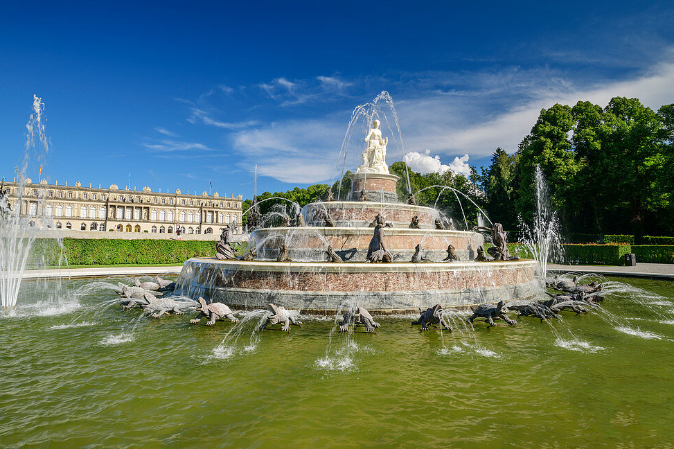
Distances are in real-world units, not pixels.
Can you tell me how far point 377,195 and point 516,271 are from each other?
1103cm

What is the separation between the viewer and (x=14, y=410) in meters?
5.68

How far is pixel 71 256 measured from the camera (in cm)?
2959

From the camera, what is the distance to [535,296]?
50.7 feet

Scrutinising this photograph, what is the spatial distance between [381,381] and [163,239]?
3303cm

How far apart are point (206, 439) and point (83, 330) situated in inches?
308

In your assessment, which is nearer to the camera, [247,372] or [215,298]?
[247,372]

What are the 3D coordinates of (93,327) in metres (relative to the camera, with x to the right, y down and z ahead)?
(-7.45, 3.14, 10.82)

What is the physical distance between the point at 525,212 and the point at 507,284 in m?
37.0

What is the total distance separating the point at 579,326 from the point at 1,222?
2109 cm

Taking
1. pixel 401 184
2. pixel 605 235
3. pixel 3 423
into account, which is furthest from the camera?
pixel 401 184

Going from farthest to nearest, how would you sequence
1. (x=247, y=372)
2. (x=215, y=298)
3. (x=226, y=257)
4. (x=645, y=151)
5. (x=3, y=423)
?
(x=645, y=151)
(x=226, y=257)
(x=215, y=298)
(x=247, y=372)
(x=3, y=423)

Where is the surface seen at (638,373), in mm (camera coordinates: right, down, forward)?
(6108, 3026, 7681)

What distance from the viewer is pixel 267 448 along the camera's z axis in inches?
190

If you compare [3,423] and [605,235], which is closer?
[3,423]

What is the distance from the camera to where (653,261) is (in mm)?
33977

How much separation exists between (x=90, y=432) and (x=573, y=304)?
1483cm

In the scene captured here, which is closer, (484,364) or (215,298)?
(484,364)

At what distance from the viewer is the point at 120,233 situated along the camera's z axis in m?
50.2

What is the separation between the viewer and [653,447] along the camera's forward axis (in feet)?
16.6

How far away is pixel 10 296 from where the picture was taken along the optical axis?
13634 mm

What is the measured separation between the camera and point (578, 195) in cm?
4282

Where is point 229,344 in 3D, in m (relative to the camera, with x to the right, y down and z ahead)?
(-2.77, 3.08, 9.23)
